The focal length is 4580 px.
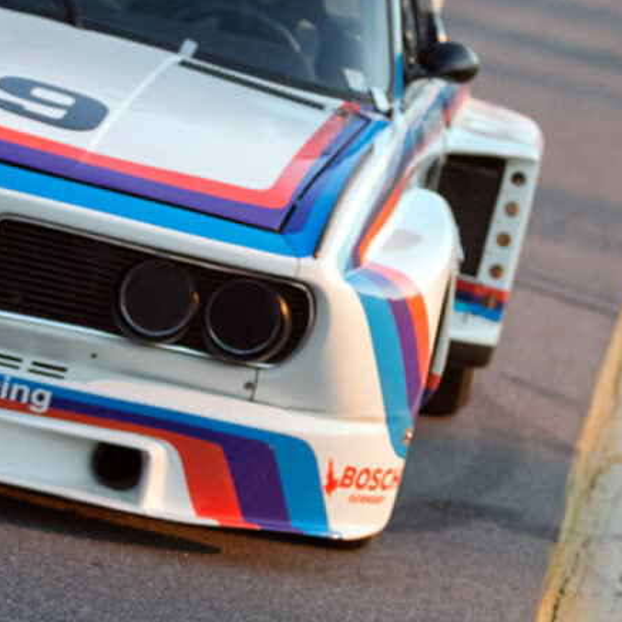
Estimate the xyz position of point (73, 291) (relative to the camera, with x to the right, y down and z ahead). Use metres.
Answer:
(-0.52, -0.04, 10.04)

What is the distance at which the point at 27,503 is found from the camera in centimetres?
1059

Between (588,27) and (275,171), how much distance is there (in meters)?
19.2

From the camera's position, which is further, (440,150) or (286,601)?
(440,150)

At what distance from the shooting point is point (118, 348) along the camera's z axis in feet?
33.0

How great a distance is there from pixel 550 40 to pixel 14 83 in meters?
17.3

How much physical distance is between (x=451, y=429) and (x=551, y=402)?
3.22ft

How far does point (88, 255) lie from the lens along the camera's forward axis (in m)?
9.99

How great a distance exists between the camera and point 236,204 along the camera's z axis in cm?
1012

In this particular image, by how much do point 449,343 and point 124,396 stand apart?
9.68 ft

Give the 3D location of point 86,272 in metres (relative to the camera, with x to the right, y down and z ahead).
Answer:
(-0.49, -0.08, 10.02)

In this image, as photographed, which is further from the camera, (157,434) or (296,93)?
(296,93)

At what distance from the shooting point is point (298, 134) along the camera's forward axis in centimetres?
1110

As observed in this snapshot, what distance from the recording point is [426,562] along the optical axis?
1093 cm

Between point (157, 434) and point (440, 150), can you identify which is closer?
point (157, 434)

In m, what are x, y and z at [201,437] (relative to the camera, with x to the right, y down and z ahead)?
(-0.24, 0.28, 10.00)

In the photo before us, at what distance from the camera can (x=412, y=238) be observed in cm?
1102

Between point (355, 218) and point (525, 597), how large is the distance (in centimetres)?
101

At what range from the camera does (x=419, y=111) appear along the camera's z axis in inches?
490

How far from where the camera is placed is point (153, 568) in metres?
10.1

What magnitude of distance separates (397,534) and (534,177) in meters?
2.89
